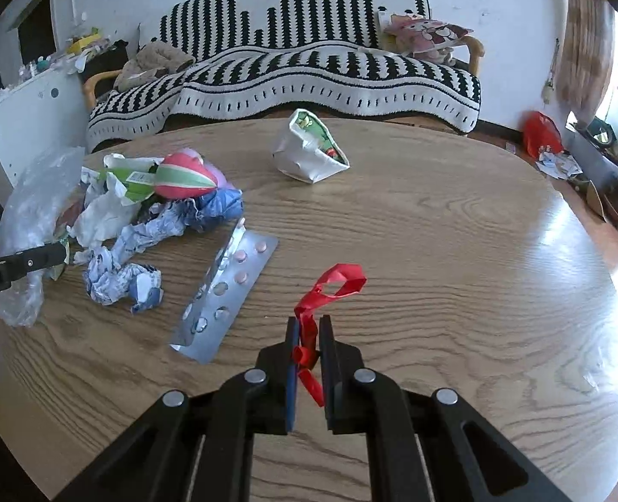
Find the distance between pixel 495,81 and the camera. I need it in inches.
45.3 in

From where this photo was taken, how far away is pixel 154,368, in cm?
13.7 cm

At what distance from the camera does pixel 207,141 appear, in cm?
34.8 cm

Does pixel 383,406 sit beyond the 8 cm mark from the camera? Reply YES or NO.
NO

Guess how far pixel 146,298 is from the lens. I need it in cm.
15.4 cm

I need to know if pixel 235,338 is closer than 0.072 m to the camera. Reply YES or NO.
NO

